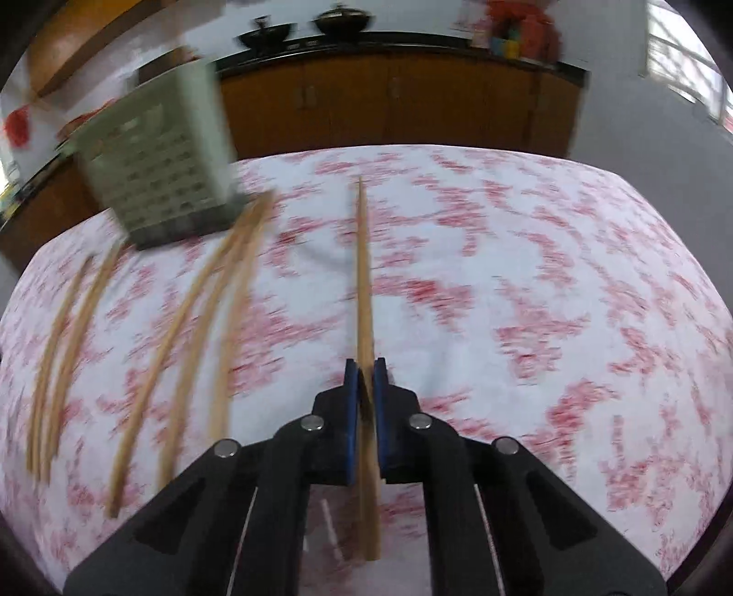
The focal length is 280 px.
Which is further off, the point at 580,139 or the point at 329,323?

the point at 580,139

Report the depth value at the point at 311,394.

0.126 meters

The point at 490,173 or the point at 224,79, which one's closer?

the point at 490,173

